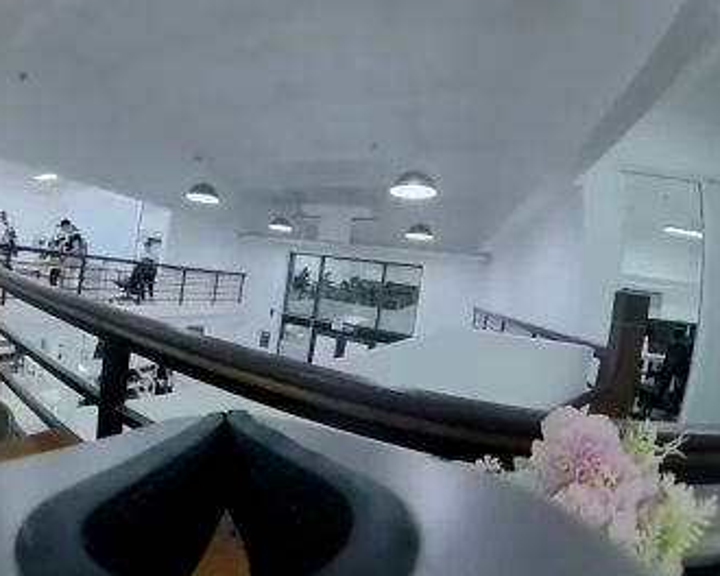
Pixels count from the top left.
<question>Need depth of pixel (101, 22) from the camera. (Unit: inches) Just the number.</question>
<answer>77.7</answer>
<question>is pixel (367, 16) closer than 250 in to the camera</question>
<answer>Yep.</answer>
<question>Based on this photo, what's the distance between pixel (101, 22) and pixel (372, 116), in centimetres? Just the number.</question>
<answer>349.9</answer>
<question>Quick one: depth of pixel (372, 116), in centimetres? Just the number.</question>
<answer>423.9</answer>
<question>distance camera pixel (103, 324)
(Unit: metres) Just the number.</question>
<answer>0.586</answer>
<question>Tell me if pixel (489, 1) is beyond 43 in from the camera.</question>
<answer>Yep.</answer>
